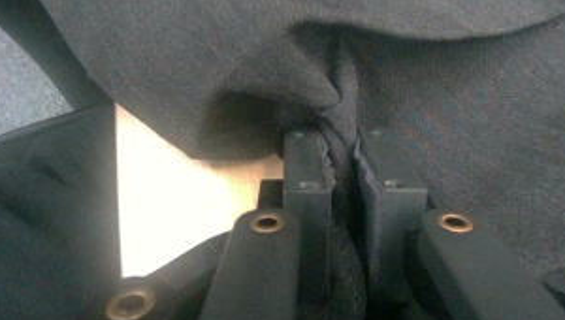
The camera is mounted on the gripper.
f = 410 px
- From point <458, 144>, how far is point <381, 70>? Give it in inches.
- About 1.2 inches.
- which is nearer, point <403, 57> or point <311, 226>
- Point <311, 226>.
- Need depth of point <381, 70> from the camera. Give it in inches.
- About 4.6 inches.
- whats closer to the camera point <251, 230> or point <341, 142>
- Point <251, 230>.
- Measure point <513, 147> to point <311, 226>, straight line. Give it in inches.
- About 2.4 inches.
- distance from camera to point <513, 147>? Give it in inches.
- About 4.1 inches.
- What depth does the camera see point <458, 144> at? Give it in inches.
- About 4.2 inches.
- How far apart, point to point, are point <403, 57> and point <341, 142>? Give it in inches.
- About 1.5 inches.
